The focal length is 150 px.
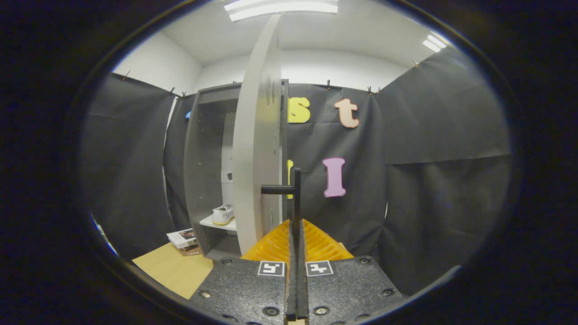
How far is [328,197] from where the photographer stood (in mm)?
971

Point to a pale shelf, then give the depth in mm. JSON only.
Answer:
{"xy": [208, 221], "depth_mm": 478}

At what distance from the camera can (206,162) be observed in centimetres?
58.6

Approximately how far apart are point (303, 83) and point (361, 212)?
4.123ft

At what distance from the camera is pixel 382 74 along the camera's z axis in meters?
1.10

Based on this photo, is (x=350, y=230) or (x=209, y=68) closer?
(x=350, y=230)

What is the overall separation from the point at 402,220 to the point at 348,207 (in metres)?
0.44

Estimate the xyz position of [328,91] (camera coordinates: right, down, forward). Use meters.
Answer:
(0.287, -0.676, 1.023)

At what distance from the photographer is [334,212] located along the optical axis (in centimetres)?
96.1

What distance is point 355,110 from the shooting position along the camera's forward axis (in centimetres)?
99.6

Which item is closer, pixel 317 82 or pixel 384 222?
pixel 384 222

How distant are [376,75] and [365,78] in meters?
0.23

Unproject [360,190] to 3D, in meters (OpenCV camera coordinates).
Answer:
(0.486, 0.217, 0.957)

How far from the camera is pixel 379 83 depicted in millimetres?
1092

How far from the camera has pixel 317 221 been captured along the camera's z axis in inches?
37.87

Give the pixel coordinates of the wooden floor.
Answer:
(174, 268)

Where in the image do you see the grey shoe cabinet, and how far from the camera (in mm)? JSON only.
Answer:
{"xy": [203, 149], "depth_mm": 556}

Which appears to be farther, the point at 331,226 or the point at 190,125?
the point at 331,226

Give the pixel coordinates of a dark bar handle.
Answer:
[296, 198]

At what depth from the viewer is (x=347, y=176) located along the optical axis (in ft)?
3.18

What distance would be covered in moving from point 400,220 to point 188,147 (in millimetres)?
1277
